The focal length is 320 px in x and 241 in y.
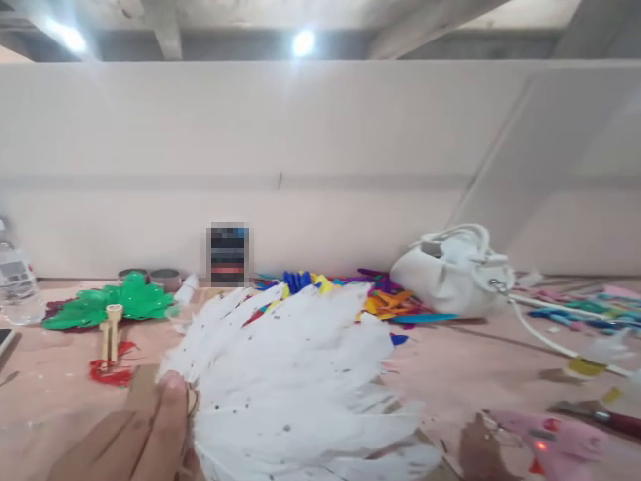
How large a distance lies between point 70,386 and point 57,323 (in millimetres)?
180

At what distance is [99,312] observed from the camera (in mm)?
431

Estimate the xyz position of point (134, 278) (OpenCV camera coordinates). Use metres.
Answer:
(-0.366, 0.094, 0.556)

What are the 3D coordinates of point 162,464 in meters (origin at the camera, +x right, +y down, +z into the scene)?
(-0.076, 0.153, 0.124)

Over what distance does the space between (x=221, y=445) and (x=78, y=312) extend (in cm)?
45.1

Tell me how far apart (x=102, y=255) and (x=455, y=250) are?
740 mm

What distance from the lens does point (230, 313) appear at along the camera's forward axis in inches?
8.73

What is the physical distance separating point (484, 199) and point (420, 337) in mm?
405

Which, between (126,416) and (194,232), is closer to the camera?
(126,416)

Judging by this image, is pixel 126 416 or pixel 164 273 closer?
pixel 126 416

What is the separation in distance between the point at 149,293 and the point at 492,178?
707 mm

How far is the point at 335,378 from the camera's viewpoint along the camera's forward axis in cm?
15.1

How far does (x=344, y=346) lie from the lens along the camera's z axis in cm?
16.3

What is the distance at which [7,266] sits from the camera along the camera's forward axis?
0.348 meters

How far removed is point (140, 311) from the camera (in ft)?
1.495

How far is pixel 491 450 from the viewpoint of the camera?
1.124 feet

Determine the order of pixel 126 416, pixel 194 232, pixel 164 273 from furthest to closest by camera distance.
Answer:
pixel 194 232 > pixel 164 273 > pixel 126 416

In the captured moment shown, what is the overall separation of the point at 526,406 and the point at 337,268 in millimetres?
445

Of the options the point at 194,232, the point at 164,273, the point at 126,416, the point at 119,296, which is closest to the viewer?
the point at 126,416

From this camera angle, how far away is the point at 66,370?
0.306 metres

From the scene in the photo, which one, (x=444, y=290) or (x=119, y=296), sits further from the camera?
(x=444, y=290)

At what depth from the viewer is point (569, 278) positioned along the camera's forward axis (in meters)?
0.985

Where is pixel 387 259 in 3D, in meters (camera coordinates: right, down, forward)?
(0.149, 0.067, 0.857)
